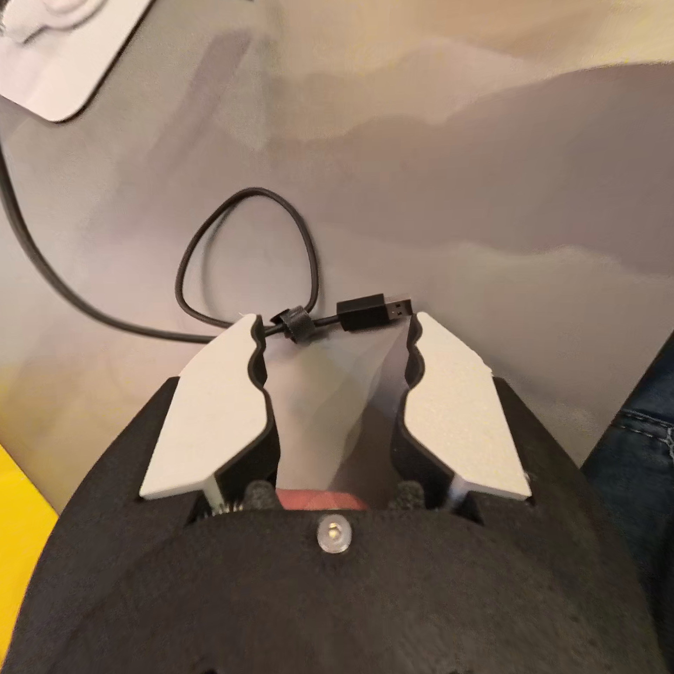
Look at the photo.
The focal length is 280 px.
In terms of distance from the camera, by what margin does the strap at 295,324 exceed the spot at pixel 494,404, in millimeters? 66
In terms of distance from the camera, by what margin does the spot at pixel 324,46 exceed the spot at pixel 554,190, in millimeters? 44
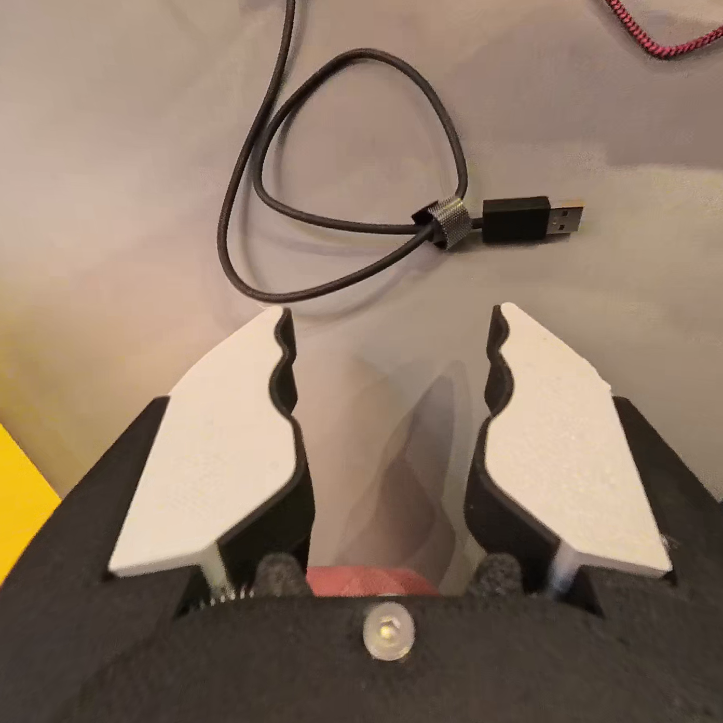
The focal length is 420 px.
In terms of distance from the camera, by what margin does the grey table at 56,112 exceed the loose USB-A plug at 533,219, in millimeters? 76
